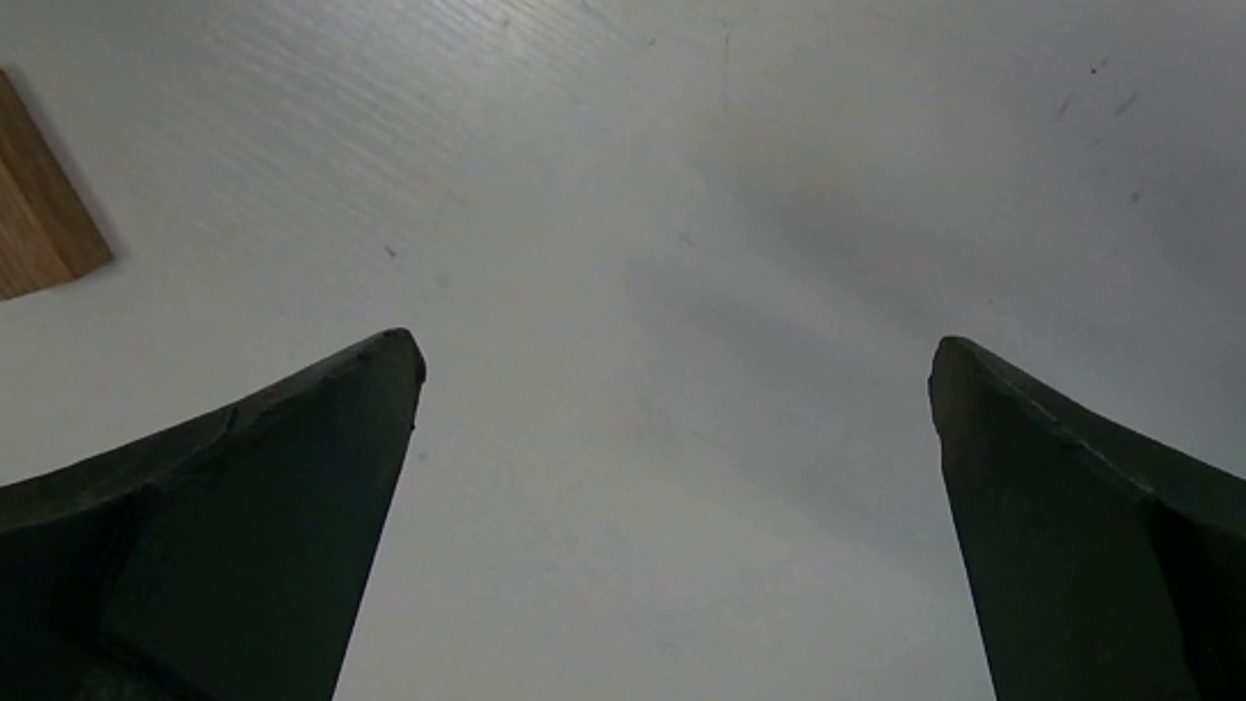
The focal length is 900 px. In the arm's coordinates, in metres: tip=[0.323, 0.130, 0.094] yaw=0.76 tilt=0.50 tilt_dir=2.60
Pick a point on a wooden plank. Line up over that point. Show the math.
Wooden plank: at (21, 218)
Going straight down, the gripper lands at: (733, 192)
Error right in the picture ≈ -0.194 m
Error up in the picture ≈ -0.011 m
Picture right, in the arm's axes = (cos(yaw), sin(yaw)) = (cos(0.76), sin(0.76)) = (0.725, 0.689)
Picture up, in the arm's axes = (-sin(yaw), cos(yaw)) = (-0.689, 0.725)
Move = error right × picture right + error up × picture up = -0.194 × (0.725, 0.689) + (-0.011) × (-0.689, 0.725) = (-0.133, -0.142) m
Goal = tip + move = (0.323, 0.130) + (-0.133, -0.142) = (0.190, -0.012) m
Length of the move = √((-0.133)² + (-0.142)²) = 0.195 m
Lined up to begin with (within 0.02 m)? 0.195 ≥ 0.02, so no
